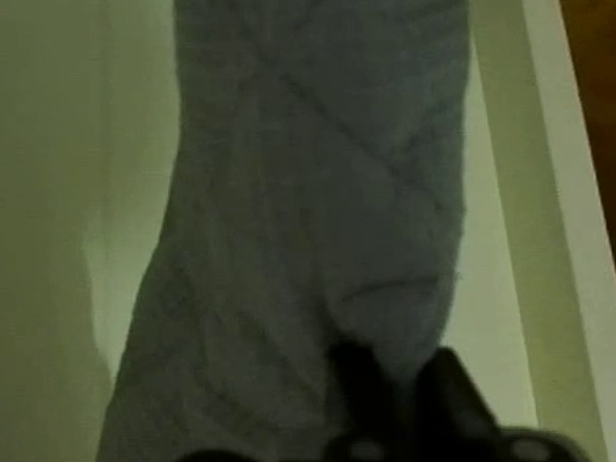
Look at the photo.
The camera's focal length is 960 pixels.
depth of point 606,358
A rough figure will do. 0.65 meters
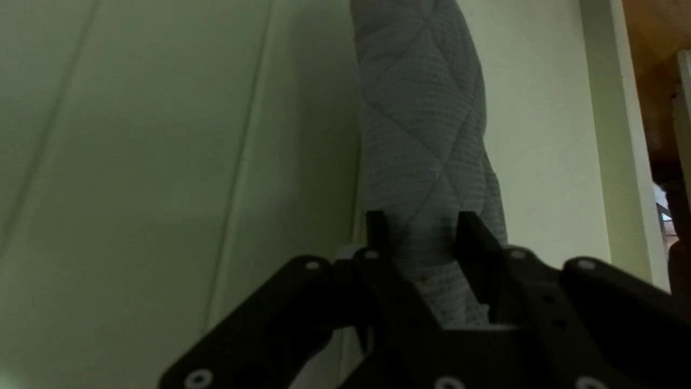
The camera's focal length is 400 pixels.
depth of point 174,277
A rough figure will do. 0.18 meters
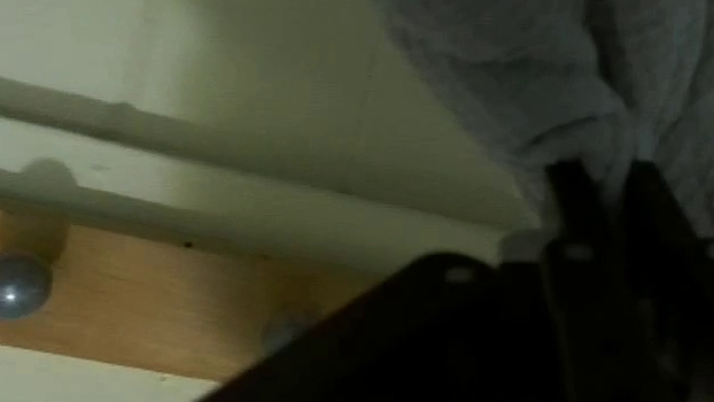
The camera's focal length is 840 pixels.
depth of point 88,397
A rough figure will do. 0.29 meters
